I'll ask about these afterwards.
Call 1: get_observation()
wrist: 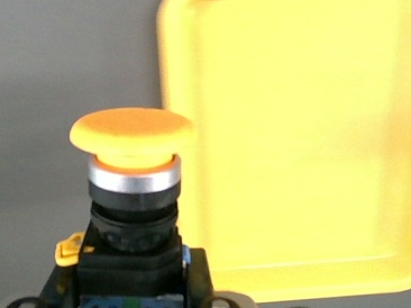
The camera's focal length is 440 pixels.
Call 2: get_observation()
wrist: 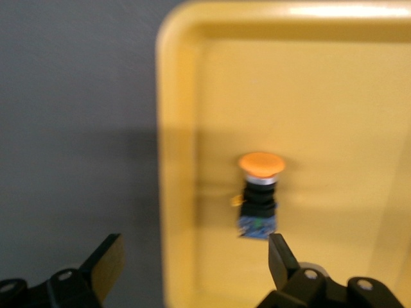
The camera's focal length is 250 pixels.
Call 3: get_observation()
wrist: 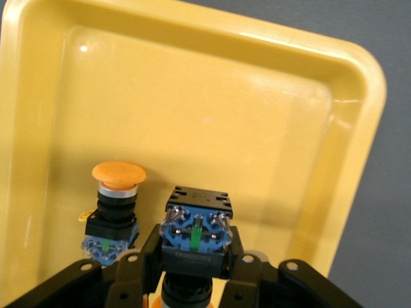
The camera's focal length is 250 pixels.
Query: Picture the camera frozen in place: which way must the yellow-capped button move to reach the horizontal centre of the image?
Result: Right
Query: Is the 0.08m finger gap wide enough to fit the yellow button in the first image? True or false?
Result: True
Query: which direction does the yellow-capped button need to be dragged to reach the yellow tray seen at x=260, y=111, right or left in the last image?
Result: Right
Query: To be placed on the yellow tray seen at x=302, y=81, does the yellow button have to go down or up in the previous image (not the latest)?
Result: Up
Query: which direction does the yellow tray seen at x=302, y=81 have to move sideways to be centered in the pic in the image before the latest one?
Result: Left
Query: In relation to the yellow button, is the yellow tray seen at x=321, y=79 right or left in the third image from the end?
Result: Right
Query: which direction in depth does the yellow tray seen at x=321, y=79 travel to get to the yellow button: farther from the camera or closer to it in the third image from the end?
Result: Closer
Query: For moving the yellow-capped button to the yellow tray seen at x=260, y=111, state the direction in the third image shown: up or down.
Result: Up
